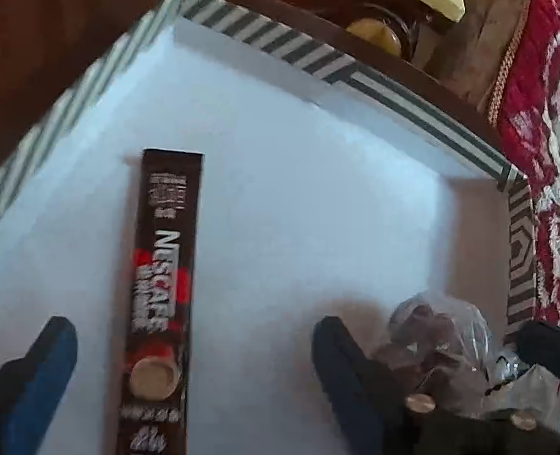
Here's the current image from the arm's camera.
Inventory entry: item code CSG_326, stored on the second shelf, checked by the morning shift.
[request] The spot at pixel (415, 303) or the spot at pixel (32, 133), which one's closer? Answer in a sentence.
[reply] The nearer to the camera, of the spot at pixel (32, 133) and the spot at pixel (415, 303), is the spot at pixel (32, 133).
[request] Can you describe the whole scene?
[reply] A white tray with a striped grey and white rim holds a dark Nescafé stick sachet on the left and a clear plastic bag with dark reddish-brown contents at the lower right. Dark gripper fingers reach in from the bottom of the view. Red and white patterned fabric is visible beyond the tray on the right.
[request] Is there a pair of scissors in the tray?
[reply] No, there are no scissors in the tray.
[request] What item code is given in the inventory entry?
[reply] The item code is CSG_326.
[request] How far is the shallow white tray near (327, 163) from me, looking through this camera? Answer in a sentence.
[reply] The image puts the shallow white tray near (327, 163) at a depth of 19.3 centimetres.
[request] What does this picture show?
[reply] It shows a gripper's view down into a white tray containing a Nescafé stick sachet and a clear plastic bag of dark items.
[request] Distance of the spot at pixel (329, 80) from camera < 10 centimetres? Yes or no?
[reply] No.
